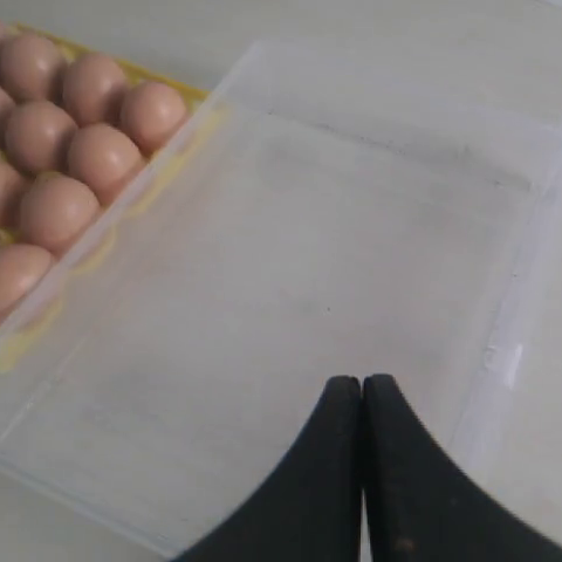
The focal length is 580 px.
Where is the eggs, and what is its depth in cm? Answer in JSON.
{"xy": [98, 158], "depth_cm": 33.7}
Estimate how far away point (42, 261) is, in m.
0.309
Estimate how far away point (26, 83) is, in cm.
37.3
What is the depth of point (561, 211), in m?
0.439
